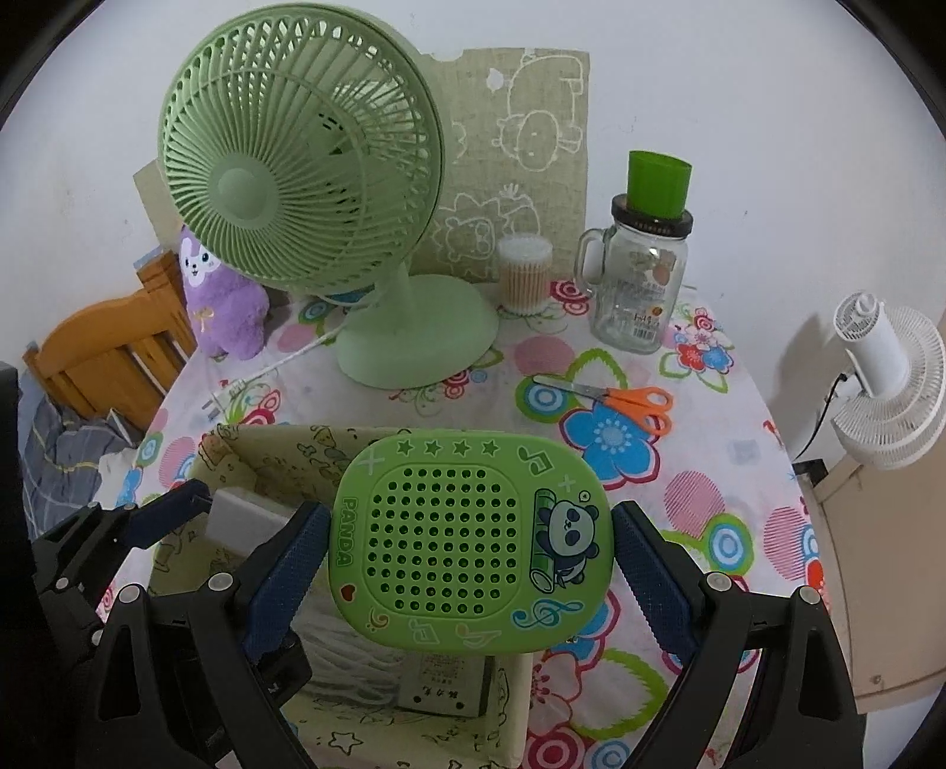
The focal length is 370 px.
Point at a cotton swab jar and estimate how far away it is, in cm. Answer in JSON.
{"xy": [524, 275], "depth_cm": 34.8}
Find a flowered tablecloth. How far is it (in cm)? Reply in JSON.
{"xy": [710, 474], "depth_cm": 24.2}
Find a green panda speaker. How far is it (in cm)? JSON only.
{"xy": [467, 539], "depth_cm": 10.7}
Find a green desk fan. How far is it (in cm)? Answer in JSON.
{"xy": [308, 178], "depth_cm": 14.6}
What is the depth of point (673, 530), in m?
0.220
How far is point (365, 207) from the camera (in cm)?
17.0
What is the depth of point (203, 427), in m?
0.328
